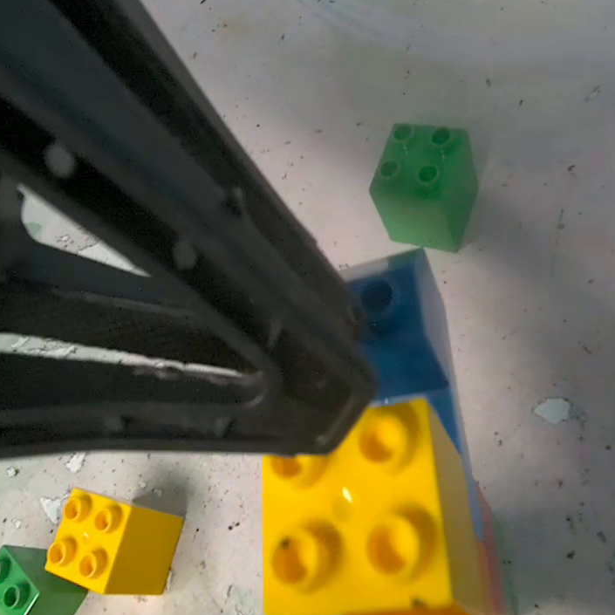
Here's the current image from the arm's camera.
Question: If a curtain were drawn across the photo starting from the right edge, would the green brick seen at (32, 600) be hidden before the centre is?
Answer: no

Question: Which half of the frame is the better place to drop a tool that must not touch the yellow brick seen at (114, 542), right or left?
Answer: right

